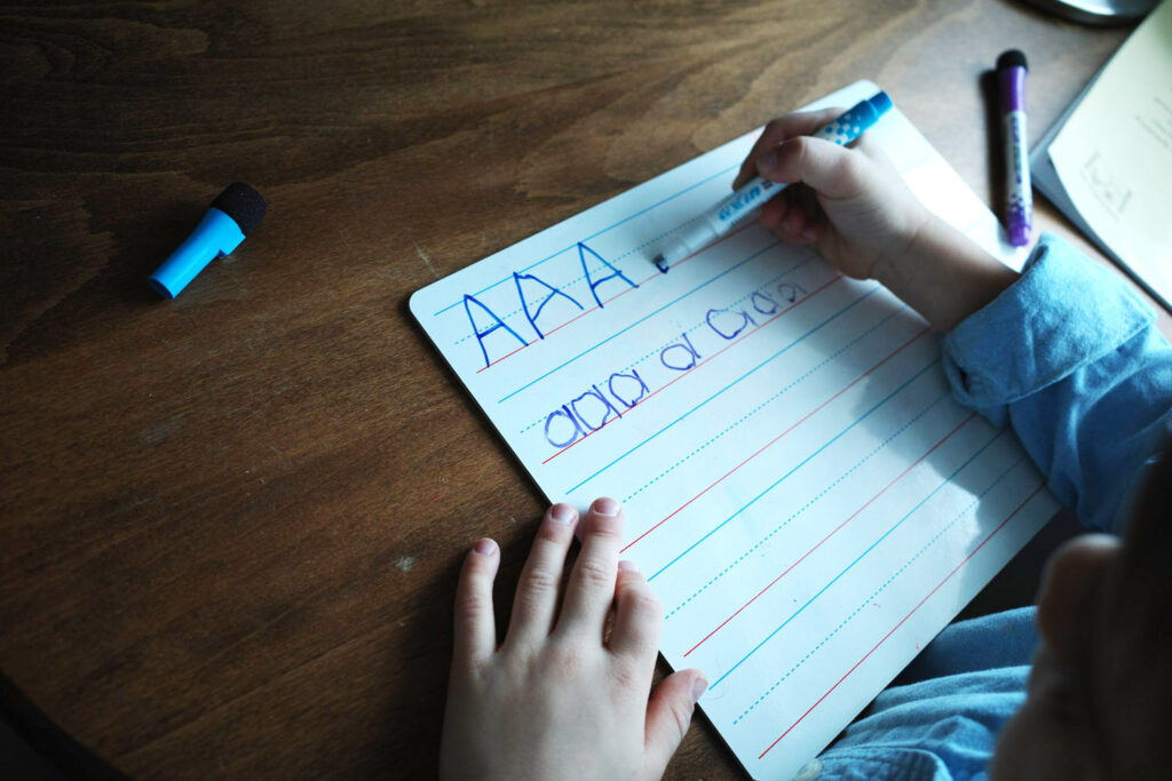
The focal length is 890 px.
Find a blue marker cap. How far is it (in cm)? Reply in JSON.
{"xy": [210, 238], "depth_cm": 30.3}
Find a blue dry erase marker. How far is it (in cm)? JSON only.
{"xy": [766, 188], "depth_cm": 36.5}
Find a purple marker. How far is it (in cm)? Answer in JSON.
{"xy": [1016, 148], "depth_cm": 43.3}
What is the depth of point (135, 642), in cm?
25.6
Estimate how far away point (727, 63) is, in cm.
40.9
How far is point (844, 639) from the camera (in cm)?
31.2
